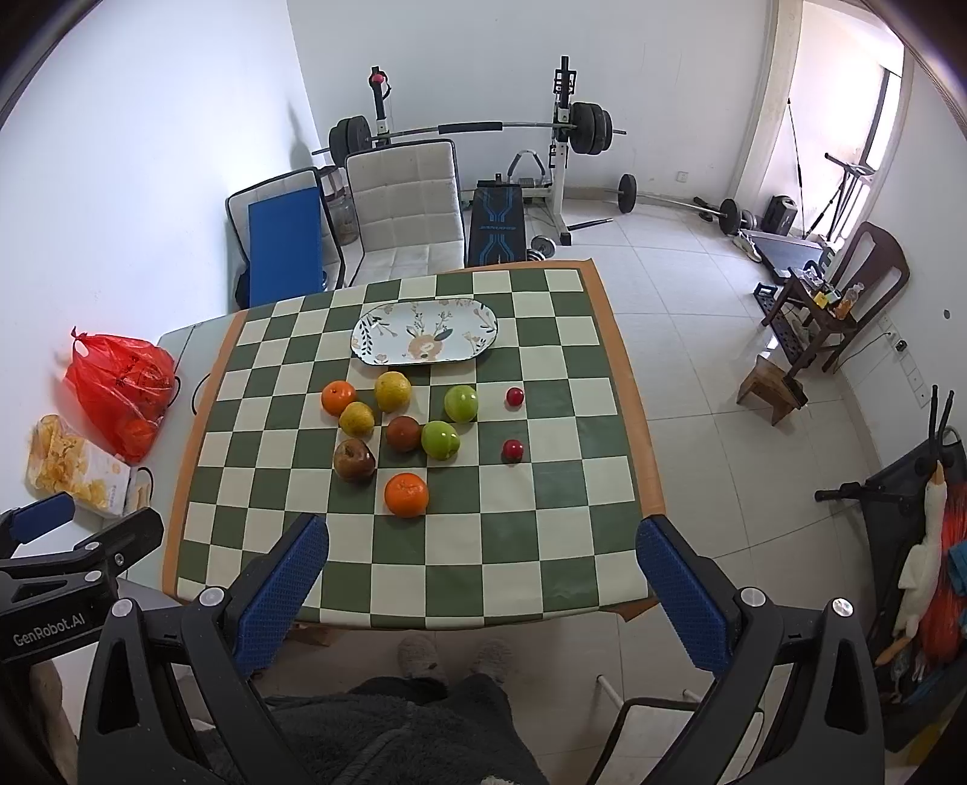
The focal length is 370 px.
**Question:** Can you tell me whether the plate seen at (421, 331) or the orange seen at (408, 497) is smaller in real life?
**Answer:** The orange.

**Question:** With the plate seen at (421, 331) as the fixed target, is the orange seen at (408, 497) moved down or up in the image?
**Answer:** Up.

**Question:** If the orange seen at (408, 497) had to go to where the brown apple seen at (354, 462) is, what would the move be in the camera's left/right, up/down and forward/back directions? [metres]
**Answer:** 0.083 metres left, then 0.044 metres up, then 0.020 metres forward.

